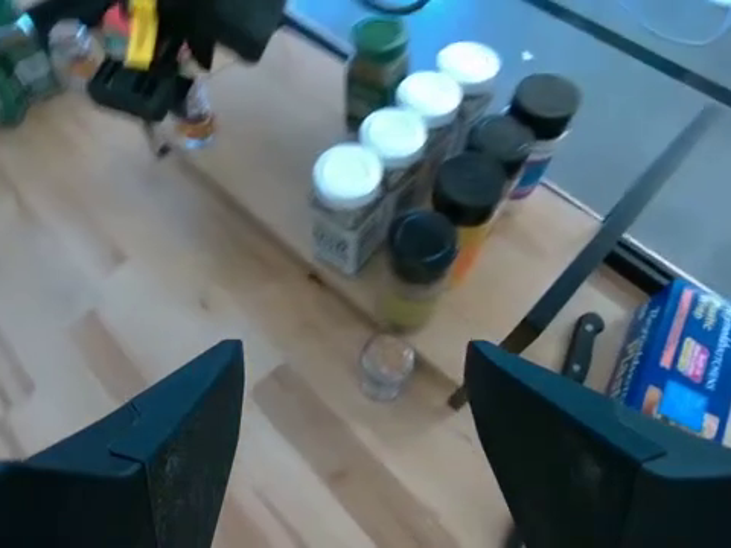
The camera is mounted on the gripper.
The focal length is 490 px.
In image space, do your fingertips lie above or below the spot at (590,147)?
below
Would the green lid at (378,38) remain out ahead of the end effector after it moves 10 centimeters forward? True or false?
true
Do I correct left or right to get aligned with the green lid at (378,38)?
right
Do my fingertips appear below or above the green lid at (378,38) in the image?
below
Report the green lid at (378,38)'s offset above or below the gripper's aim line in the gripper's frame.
9.4 centimeters up
